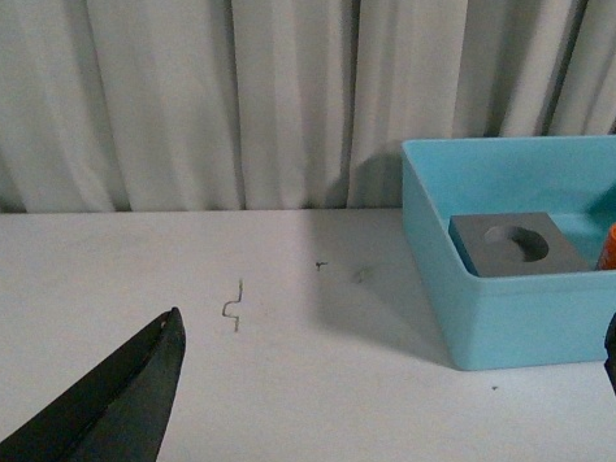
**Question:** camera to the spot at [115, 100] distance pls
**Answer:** 533 mm

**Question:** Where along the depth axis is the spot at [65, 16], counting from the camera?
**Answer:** 491 mm

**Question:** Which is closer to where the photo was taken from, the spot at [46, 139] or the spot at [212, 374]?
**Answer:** the spot at [212, 374]

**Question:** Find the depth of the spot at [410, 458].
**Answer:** 358 mm

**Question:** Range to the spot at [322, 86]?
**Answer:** 533 mm

